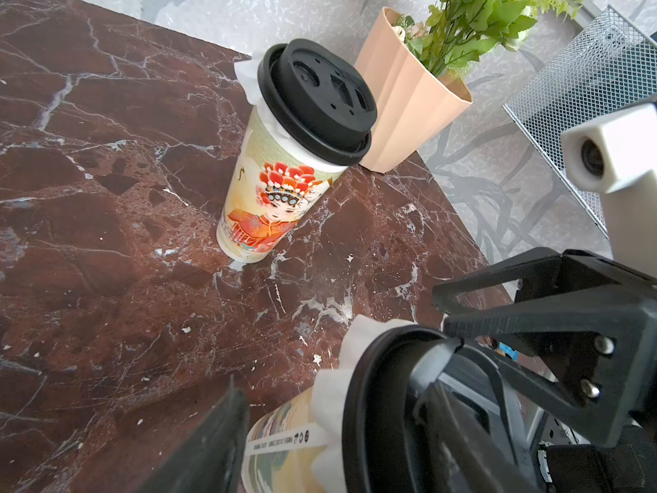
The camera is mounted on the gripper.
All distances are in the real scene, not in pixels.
> How far are point (483, 215) and point (403, 346) from each other?
about 27.0 inches
> How far are point (96, 124) and point (127, 153) from each other?
about 1.5 inches
> How far are point (380, 34) and point (153, 187) from each other?
about 14.4 inches
> How far back from the lens is point (127, 153)?
about 11.3 inches
